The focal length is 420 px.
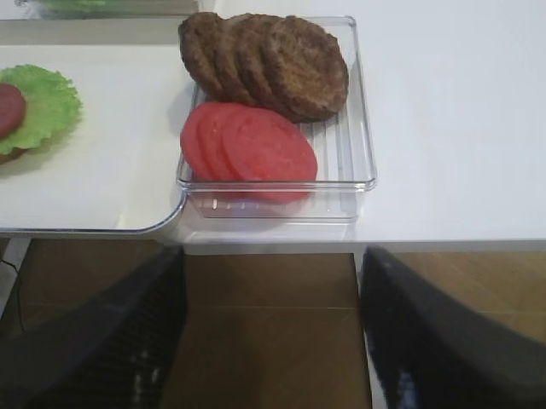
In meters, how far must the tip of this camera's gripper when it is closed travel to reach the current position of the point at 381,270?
0.034

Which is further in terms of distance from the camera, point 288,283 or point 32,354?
point 288,283

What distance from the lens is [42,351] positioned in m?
0.064

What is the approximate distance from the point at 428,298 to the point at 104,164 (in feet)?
1.025

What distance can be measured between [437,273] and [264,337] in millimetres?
478

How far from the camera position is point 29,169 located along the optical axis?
1.125ft

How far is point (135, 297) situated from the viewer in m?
0.086

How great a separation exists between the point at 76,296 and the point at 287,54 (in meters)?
1.030

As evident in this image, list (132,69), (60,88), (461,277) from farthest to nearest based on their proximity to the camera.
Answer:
(461,277), (132,69), (60,88)

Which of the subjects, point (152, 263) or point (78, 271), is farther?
point (78, 271)

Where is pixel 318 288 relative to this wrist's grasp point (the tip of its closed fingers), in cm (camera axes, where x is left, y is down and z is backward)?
(-11.7, 23.5, -99.6)

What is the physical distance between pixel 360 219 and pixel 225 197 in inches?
3.98

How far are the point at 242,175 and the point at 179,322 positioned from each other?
0.166m

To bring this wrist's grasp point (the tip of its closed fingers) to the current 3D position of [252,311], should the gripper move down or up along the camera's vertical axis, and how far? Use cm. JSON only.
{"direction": "down", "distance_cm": 28.9}

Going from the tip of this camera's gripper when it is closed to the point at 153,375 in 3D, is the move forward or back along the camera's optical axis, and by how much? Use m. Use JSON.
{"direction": "back", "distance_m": 0.026}

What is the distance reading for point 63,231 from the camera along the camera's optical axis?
0.292 meters

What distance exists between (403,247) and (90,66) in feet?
1.142

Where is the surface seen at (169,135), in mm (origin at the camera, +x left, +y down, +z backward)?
(92, -48, -361)

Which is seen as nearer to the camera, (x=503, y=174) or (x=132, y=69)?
(x=503, y=174)

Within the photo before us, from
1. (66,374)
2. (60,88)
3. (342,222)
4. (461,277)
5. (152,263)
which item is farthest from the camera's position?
(461,277)

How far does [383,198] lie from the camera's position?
31.8 cm

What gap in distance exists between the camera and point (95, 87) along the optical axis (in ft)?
1.324

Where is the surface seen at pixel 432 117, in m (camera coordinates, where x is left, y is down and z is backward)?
(-0.138, -0.065, -0.367)

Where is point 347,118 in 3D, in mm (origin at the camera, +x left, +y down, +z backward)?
(-63, -64, -365)

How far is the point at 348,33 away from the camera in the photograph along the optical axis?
1.238 ft

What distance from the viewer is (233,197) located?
11.22 inches

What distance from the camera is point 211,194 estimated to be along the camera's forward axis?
0.282 meters
